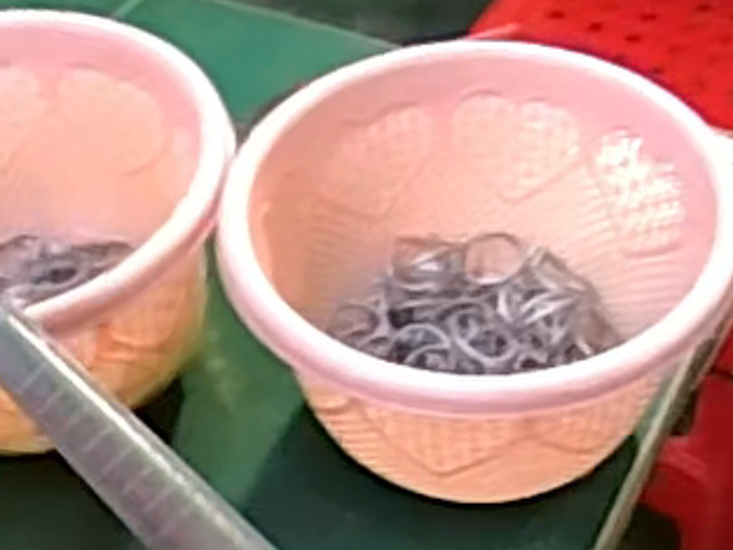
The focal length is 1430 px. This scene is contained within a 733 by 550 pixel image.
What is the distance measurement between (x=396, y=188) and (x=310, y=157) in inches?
1.58

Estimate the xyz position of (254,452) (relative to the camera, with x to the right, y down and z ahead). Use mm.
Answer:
(-37, 59, 472)

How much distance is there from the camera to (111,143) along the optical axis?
0.502 meters

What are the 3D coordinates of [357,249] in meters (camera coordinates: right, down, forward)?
(-0.003, -0.008, 0.487)

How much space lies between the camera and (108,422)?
222mm

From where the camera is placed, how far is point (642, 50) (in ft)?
3.379

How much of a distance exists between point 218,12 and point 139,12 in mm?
35

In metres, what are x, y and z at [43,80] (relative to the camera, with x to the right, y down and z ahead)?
(-0.110, -0.066, 0.497)

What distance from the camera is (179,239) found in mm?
413

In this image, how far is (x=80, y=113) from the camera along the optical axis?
50.2cm

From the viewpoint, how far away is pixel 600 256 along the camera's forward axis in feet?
1.574

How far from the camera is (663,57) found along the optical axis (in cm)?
102.2

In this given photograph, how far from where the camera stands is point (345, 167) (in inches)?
18.48

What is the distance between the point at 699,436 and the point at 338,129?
77.7cm

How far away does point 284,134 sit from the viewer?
1.439 feet
